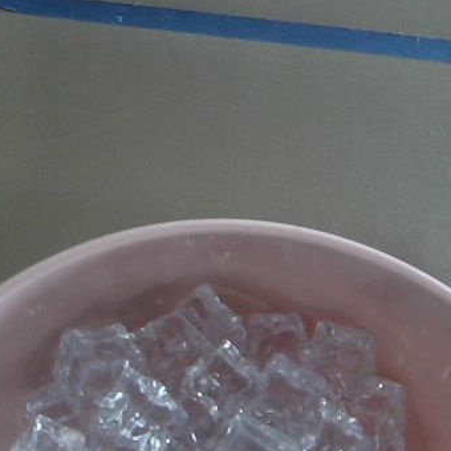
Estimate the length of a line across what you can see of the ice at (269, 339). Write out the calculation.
Actual size ≈ 1.9 cm
Edges: (248, 339), (305, 339)
Size in pixels = 305 − 248 = 57 px
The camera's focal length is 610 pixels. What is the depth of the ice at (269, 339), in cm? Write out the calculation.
Distance = focal length × actual size ÷ size in pixels = 610 × 1.9 ÷ 57 = 20.3 cm
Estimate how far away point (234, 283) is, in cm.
19.5
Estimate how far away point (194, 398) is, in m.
0.201
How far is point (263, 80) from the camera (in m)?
0.263
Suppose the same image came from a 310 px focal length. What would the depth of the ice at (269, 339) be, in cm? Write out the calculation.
Distance = focal length × actual size ÷ size in pixels = 310 × 1.9 ÷ 57 = 10.3 cm
